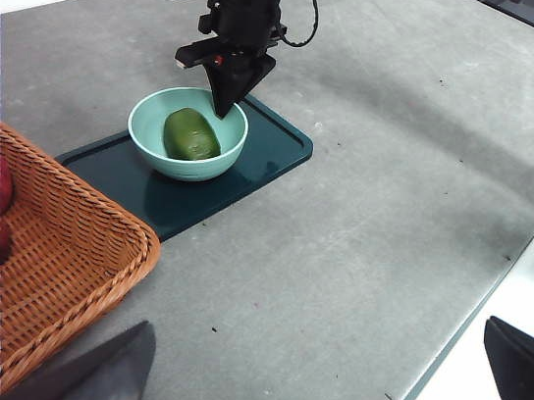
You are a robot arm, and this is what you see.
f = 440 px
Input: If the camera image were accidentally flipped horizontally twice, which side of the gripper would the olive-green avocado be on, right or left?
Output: left
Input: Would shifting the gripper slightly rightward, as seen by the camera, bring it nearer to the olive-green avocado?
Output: no
